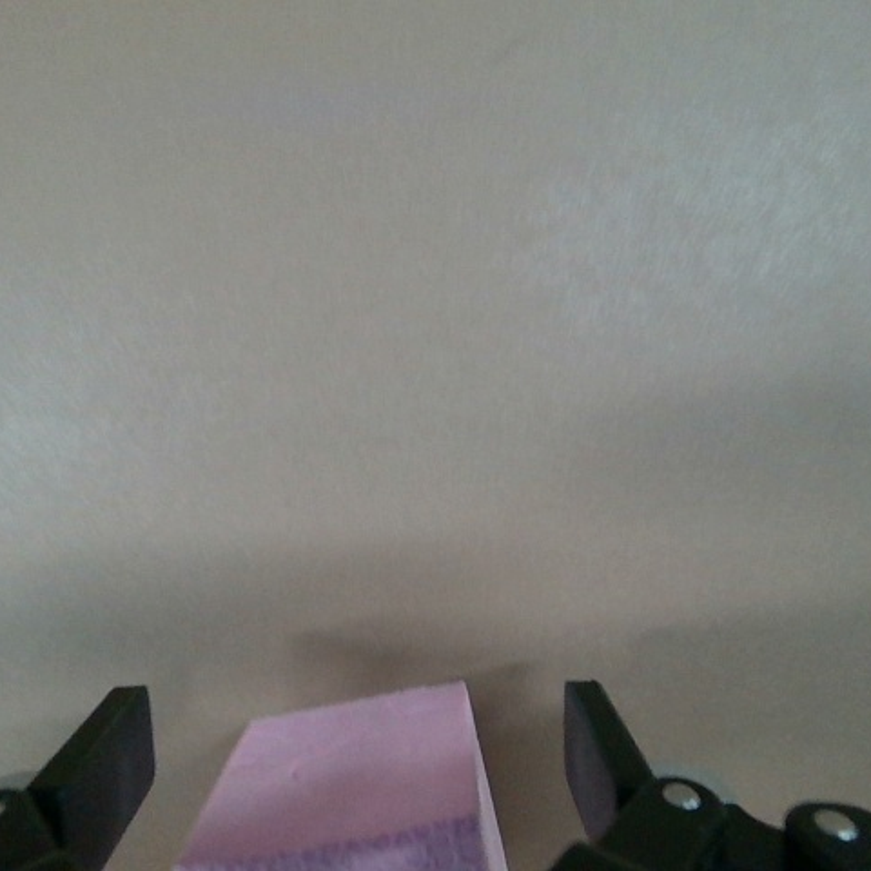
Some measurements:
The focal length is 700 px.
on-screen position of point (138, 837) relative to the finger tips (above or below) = Below.
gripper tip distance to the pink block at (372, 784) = 26 millimeters.
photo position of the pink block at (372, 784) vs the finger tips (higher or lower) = Lower.
